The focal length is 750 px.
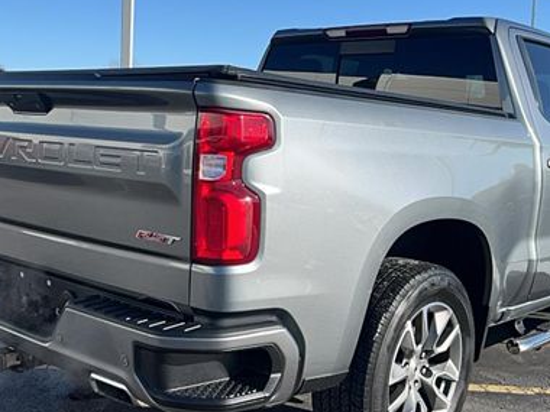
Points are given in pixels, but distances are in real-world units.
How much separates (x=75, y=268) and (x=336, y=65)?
2.46 meters

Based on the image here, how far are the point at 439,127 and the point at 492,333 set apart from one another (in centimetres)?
281

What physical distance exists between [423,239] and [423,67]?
123 centimetres

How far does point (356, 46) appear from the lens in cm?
467

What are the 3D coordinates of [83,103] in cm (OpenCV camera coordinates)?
(-72, -39, 285)

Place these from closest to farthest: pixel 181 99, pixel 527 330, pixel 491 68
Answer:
pixel 181 99 < pixel 491 68 < pixel 527 330

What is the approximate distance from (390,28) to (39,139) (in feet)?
7.62

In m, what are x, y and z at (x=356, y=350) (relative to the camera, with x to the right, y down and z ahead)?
(0.32, 0.57, 2.95)

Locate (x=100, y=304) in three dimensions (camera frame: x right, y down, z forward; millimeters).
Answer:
(-638, 360, 2763)

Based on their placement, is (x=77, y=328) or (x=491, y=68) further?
(x=491, y=68)

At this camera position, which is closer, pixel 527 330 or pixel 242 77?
pixel 242 77

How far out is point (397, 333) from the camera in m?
3.01

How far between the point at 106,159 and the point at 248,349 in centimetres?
86

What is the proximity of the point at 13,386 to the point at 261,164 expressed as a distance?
2.52m

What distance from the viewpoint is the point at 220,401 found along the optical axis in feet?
8.28

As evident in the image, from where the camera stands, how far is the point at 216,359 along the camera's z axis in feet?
8.33

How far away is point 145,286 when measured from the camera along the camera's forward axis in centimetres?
264

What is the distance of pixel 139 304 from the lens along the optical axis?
2717mm

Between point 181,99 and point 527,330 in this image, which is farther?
point 527,330

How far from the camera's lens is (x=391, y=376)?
3.11 m

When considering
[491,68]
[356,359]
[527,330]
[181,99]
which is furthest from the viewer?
[527,330]

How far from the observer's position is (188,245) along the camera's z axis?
2.51 m

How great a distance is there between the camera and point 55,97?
2.96 m
